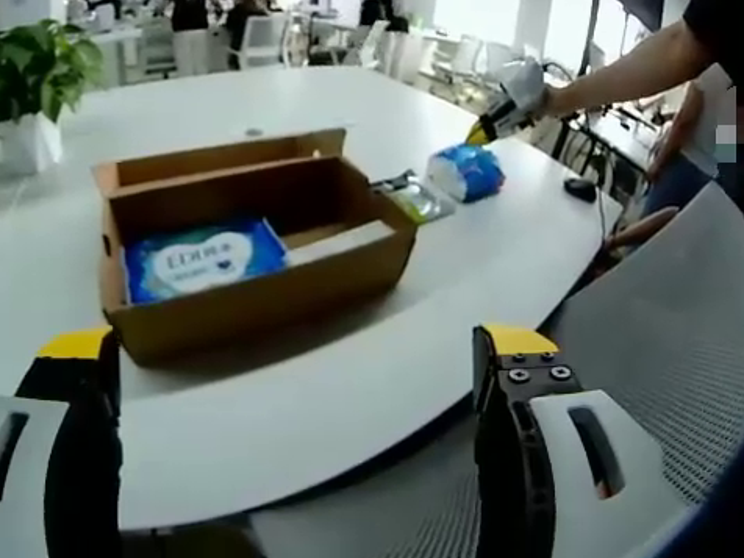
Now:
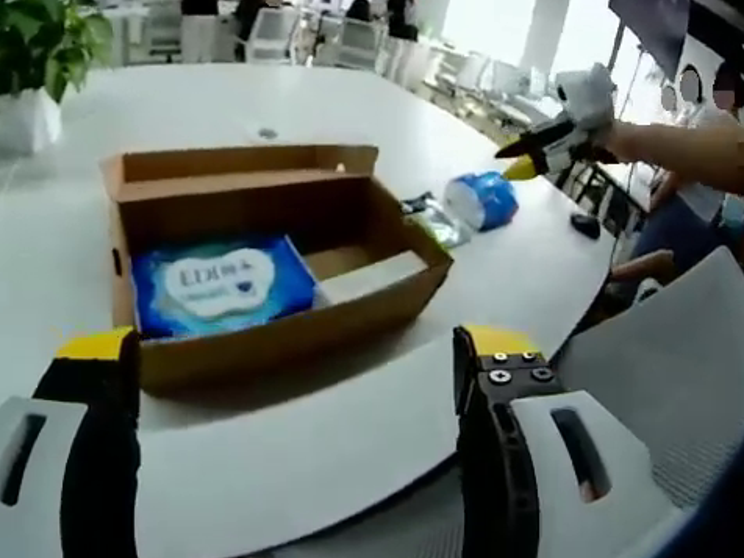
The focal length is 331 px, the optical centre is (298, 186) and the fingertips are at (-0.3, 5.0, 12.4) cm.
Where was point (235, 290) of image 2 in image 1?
[215, 268]
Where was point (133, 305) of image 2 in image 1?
[125, 286]
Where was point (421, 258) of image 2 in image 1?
[388, 225]
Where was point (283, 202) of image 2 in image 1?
[259, 187]
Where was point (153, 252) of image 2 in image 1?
[144, 241]
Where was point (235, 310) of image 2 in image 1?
[215, 284]
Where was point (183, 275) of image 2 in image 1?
[170, 260]
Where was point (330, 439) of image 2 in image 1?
[310, 401]
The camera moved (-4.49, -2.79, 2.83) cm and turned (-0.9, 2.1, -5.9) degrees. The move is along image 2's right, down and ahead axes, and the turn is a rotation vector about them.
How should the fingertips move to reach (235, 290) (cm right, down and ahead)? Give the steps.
Same point in image 1: (215, 268)
Lens distortion: small
Without the rotation = (215, 268) rotated by (0.9, -2.1, 5.9) degrees = (195, 254)
Shift in x = 195 - 235 = -40 px
Pixels from centre = 195 - 298 = -103 px
Depth = (focal length * move right - pixels from centre * move ahead) / shift = (331 * (-4.49) - (-103) * 2.83) / (-40) = (-1486.19 - (-291.49)) / (-40) = -1194.7 / (-40) = 29.9 cm
Right of the camera ~ -6.0 cm
Down from the camera ~ 9.9 cm
From the fingertips = (right, down, depth) - fingertips = (-6.0, 9.9, 29.9) - (-0.3, 5.0, 12.4) = (-5.7, 4.9, 17.5) cm
If I closed now, would that point be between the fingertips? no
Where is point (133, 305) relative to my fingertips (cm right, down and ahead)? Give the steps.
Same point in image 1: (125, 286)
Lens distortion: too large to triangulate
Depth by eye ~ 24.8 cm
Right of the camera ~ -14.3 cm
Down from the camera ~ 10.3 cm
From the fingertips = (right, down, depth) - fingertips = (-14.3, 10.3, 24.8) - (-0.3, 5.0, 12.4) = (-14.0, 5.3, 12.4) cm
If I closed now, would that point be between the fingertips? no
